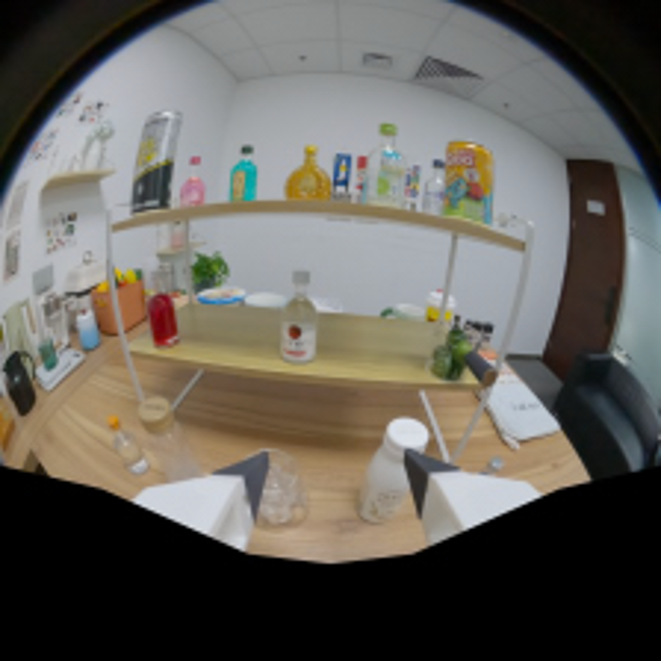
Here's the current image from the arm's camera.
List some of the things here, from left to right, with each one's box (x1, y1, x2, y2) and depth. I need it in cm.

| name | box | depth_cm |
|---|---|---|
| small clear bottle | [106, 416, 148, 475] | 22.8 |
| two-tier shelf rack | [106, 201, 534, 460] | 31.9 |
| small clear bottle | [139, 398, 201, 481] | 20.8 |
| red liquid bottle | [148, 292, 180, 348] | 26.6 |
| small clear bottle | [171, 221, 186, 248] | 125.4 |
| small clear bottle | [180, 156, 207, 207] | 30.4 |
| teal liquid bottle | [230, 145, 257, 201] | 29.7 |
| clear glass cup | [257, 449, 307, 528] | 22.1 |
| small clear bottle | [280, 271, 319, 363] | 26.1 |
| yellow liquor bottle | [283, 145, 330, 201] | 30.1 |
| white plastic bottle | [360, 416, 428, 522] | 20.9 |
| small clear bottle | [366, 124, 407, 210] | 19.9 |
| small clear bottle | [422, 159, 446, 215] | 28.6 |
| yellow drink can | [443, 142, 493, 224] | 18.3 |
| dark green bottle | [446, 316, 466, 348] | 26.8 |

